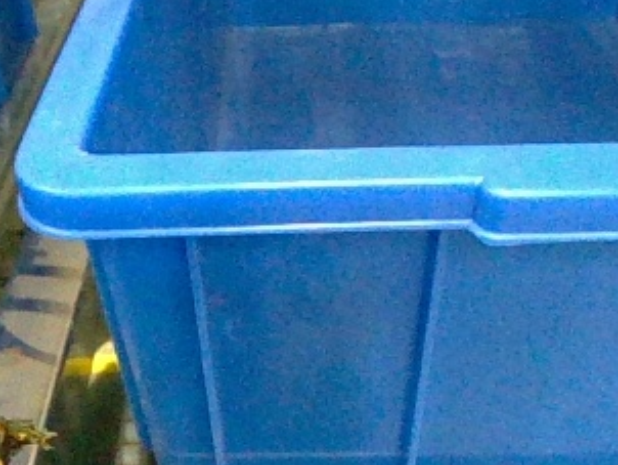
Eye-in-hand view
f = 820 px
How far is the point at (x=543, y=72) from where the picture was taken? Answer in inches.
24.1 inches
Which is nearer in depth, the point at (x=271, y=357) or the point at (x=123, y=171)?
the point at (x=123, y=171)
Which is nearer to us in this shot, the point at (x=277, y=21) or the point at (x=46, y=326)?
the point at (x=46, y=326)
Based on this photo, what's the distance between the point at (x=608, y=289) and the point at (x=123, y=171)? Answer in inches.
5.4 inches
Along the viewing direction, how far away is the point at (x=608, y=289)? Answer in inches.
9.1 inches
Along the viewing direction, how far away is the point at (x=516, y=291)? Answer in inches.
9.1 inches
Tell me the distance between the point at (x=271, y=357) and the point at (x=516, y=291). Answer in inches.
3.0 inches
